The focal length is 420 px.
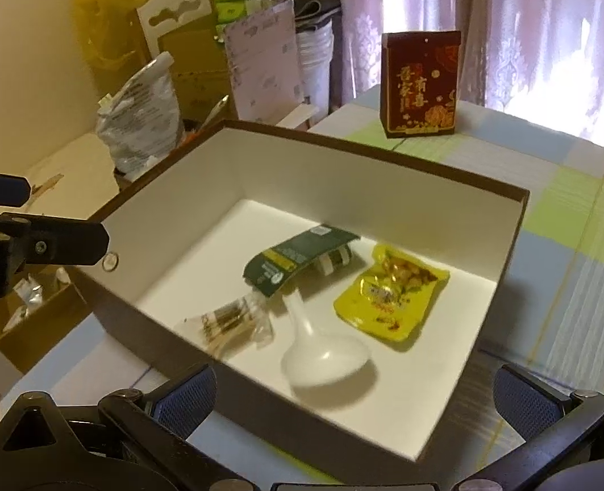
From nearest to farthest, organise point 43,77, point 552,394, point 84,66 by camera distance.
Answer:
1. point 552,394
2. point 43,77
3. point 84,66

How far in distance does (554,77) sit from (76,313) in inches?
63.58

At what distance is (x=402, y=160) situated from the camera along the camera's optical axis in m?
0.374

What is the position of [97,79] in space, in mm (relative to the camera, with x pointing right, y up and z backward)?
(-832, 662, -1466)

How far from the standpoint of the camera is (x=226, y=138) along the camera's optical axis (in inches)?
19.15

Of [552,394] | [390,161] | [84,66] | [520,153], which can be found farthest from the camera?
[84,66]

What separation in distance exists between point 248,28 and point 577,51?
3.604 ft

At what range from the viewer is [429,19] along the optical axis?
1.370m

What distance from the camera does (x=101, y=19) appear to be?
123.5 cm

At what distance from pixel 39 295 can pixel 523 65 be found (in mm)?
1642

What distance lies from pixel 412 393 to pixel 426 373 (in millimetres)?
23

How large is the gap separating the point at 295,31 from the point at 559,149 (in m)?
1.114

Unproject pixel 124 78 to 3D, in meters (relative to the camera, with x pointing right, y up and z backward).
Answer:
(-0.675, 0.619, -1.400)

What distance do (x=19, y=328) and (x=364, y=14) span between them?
1.614 meters

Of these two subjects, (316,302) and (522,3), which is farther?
(522,3)

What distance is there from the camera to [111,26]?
125.9cm

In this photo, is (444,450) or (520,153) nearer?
(444,450)

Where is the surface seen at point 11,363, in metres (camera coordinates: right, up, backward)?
(-0.510, -0.192, -0.587)

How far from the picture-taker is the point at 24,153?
4.486 feet

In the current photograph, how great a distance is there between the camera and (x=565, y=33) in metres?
1.124

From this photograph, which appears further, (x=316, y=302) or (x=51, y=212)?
(x=51, y=212)

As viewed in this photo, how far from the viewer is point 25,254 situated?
0.137 metres

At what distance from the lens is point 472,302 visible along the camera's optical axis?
0.381m
